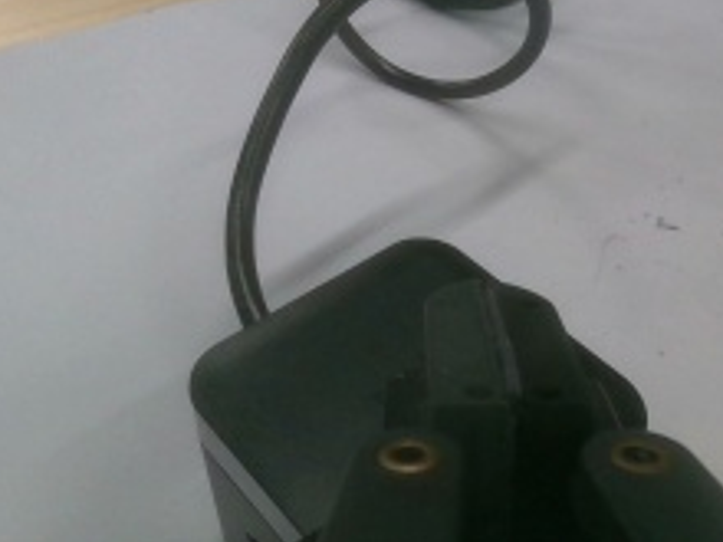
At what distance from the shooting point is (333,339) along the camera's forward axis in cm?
12.3

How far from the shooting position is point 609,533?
63 millimetres

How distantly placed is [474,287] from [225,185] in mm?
147

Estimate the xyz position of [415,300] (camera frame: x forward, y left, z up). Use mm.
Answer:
(128, -10, -5)

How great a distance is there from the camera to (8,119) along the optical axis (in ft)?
0.837

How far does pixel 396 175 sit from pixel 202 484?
0.412 feet

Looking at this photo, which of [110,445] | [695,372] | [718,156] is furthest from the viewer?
[718,156]

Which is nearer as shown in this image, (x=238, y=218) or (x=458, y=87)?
(x=238, y=218)

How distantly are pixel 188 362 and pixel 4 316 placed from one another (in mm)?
52

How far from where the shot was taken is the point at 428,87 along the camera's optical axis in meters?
0.276

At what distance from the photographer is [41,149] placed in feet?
0.805

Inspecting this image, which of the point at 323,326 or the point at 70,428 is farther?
the point at 70,428

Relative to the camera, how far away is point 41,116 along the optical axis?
257mm

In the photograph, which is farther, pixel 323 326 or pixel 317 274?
pixel 317 274

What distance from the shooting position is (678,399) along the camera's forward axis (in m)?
0.187

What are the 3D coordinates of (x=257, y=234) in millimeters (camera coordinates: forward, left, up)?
(223, 31, 11)

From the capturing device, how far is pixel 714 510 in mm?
62

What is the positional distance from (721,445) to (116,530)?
14.9 centimetres

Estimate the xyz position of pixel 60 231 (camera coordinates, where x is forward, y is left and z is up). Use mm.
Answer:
(219, 89, 11)

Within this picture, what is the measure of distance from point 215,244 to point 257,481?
12.3 centimetres

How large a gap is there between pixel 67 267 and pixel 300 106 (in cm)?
10.7

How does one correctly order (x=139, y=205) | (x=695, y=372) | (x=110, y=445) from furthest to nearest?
(x=139, y=205), (x=695, y=372), (x=110, y=445)

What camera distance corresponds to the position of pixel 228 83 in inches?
10.97
